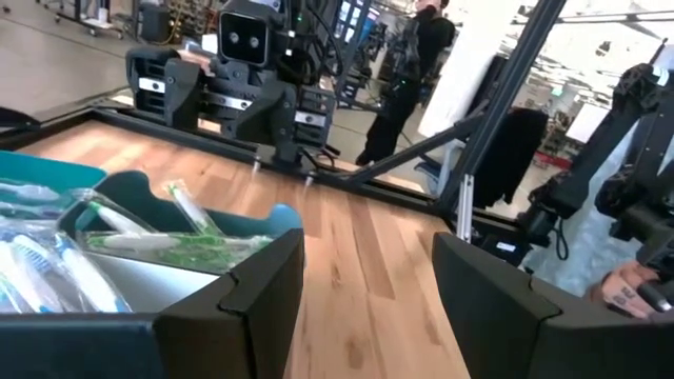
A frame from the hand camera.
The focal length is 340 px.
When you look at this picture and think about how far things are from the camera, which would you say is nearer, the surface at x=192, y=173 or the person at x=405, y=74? the surface at x=192, y=173
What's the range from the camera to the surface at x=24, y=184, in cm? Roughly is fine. 34 centimeters
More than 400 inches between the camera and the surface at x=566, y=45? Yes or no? no
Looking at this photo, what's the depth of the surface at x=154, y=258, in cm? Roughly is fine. 29 centimeters
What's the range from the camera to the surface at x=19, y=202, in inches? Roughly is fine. 13 inches
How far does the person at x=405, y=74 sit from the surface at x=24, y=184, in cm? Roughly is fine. 148 centimeters
